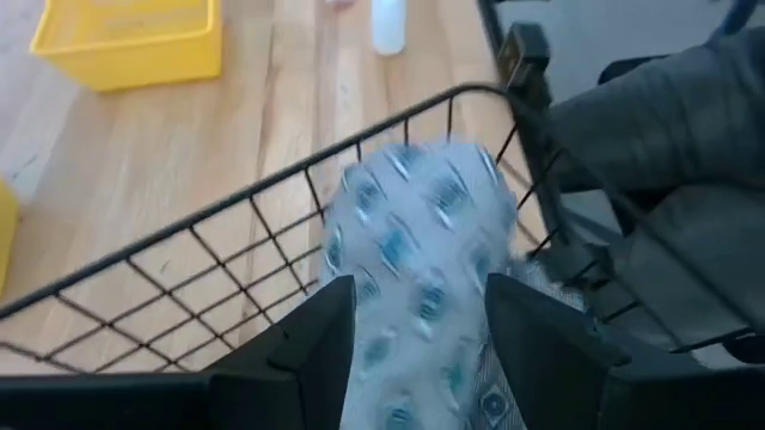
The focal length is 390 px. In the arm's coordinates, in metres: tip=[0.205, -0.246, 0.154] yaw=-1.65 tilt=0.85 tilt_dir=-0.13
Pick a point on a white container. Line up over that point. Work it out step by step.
White container: at (391, 22)
Spot straight below the gripper: (387, 368)
Offset right in the picture: about 0.002 m
Offset up in the picture: about 0.307 m
Picture right, in the arm's axes = (cos(yaw), sin(yaw)) = (cos(-1.65), sin(-1.65)) = (-0.079, -0.997)
Picture up, in the arm's axes = (-sin(yaw), cos(yaw)) = (0.997, -0.079)
Move = offset right * picture right + offset up * picture up = 0.002 * (-0.079, -0.997) + 0.307 * (0.997, -0.079) = (0.306, -0.026) m
Target = tip + move = (0.205, -0.246) + (0.306, -0.026) = (0.511, -0.272) m
Distance to move = sqrt(0.306^2 + (-0.026)^2) = 0.307 m
Lined up before the move (within 0.02 m)? 0.307 >= 0.02, so no
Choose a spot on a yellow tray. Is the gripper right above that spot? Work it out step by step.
Yellow tray: at (123, 43)
Spot straight below the gripper: (387, 368)
Offset right in the picture: about -0.227 m
Offset up in the picture: about 0.251 m
Picture right, in the arm's axes = (cos(yaw), sin(yaw)) = (cos(-1.65), sin(-1.65)) = (-0.079, -0.997)
Picture up, in the arm's axes = (-sin(yaw), cos(yaw)) = (0.997, -0.079)
Move = offset right * picture right + offset up * picture up = -0.227 * (-0.079, -0.997) + 0.251 * (0.997, -0.079) = (0.268, 0.206) m
Target = tip + move = (0.205, -0.246) + (0.268, 0.206) = (0.473, -0.040) m
Distance to move = sqrt(0.268^2 + 0.206^2) = 0.338 m
Lined up (within 0.02 m)? 0.338 >= 0.02, so no
